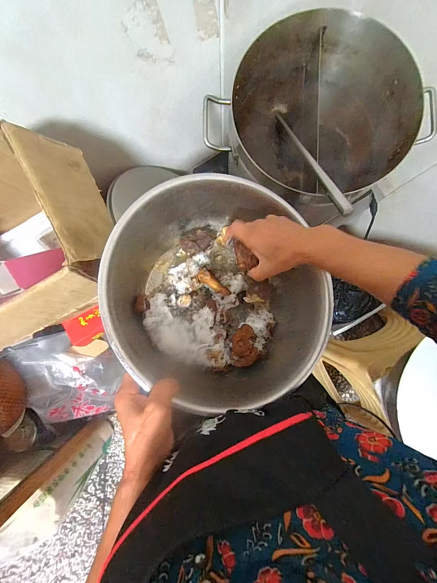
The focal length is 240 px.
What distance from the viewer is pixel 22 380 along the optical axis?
73.5cm

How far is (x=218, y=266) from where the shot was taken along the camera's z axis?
0.477 meters

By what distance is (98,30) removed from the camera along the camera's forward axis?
31.9 cm

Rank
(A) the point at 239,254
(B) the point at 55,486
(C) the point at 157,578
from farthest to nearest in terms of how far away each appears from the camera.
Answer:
(B) the point at 55,486
(A) the point at 239,254
(C) the point at 157,578

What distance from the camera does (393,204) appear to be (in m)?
0.661

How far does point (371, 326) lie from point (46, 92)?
47.15 inches

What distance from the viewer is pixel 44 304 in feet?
1.047

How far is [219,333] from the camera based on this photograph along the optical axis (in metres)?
0.428

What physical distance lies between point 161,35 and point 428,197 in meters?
0.654

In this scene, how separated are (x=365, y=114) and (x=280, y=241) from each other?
412 mm

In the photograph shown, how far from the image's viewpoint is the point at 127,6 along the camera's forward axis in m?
0.314

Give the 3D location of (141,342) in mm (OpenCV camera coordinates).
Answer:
(-120, 80, 372)

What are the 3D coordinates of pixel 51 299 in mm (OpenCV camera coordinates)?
(-222, 10, 318)

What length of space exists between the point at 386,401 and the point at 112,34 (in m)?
0.857

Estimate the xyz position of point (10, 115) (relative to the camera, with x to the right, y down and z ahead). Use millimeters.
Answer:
(-294, -249, 338)

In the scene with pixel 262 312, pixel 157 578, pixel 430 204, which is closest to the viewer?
pixel 157 578

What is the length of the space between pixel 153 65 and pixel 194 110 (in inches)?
5.83

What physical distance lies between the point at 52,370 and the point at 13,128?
67.9cm

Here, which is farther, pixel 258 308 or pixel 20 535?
pixel 20 535

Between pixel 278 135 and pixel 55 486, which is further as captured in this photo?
pixel 55 486

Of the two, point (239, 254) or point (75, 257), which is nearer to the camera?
point (75, 257)

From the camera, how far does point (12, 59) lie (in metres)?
0.292

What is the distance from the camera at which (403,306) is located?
0.254 meters
